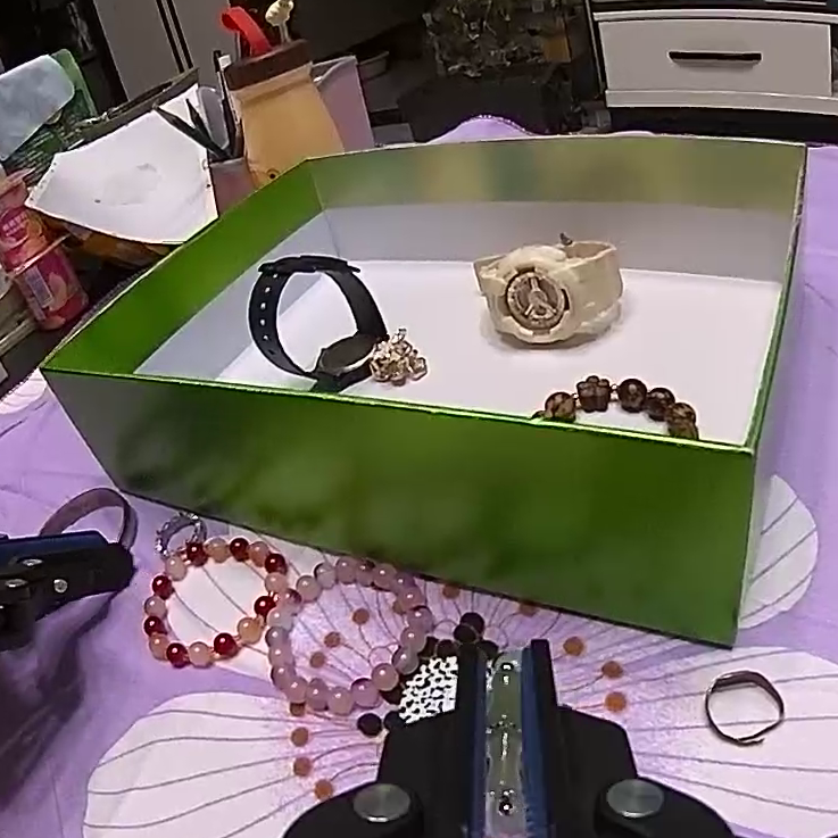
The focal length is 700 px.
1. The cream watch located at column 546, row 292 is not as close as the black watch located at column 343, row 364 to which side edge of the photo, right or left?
left
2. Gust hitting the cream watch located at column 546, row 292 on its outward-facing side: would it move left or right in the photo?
left
